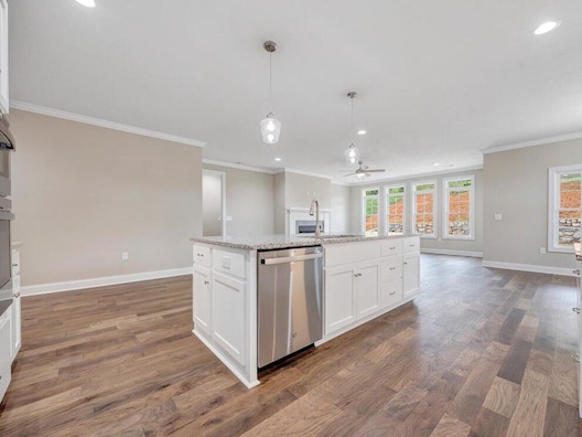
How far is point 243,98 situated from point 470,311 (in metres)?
3.68

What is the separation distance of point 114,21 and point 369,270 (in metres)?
2.99

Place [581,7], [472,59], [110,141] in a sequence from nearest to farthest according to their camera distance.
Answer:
[581,7]
[472,59]
[110,141]

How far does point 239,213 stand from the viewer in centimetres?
714

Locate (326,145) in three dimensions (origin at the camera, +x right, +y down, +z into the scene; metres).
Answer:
(0.75, -1.48, 5.25)

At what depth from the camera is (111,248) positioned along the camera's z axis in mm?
4276

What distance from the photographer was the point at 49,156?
3.84 metres

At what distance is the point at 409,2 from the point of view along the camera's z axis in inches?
70.7

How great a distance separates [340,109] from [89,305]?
4.02 metres

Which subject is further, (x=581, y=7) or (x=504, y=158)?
(x=504, y=158)

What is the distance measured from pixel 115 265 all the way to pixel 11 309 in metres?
2.63

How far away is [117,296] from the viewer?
11.8 feet

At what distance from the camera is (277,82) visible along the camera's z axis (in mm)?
2889

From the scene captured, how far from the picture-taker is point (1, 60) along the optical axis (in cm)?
158

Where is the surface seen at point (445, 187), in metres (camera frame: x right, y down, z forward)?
(4.82, -0.96, 7.75)

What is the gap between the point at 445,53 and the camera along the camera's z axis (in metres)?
2.31

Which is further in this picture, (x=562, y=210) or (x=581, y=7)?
(x=562, y=210)

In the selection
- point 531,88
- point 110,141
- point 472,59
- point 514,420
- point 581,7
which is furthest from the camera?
point 110,141

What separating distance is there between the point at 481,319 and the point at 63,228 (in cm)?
547

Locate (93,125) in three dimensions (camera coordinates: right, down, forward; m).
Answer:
(-2.99, -1.41, 4.16)

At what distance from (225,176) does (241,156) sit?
3.02 feet

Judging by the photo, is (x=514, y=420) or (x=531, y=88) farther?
(x=531, y=88)

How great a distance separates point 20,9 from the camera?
2.04m
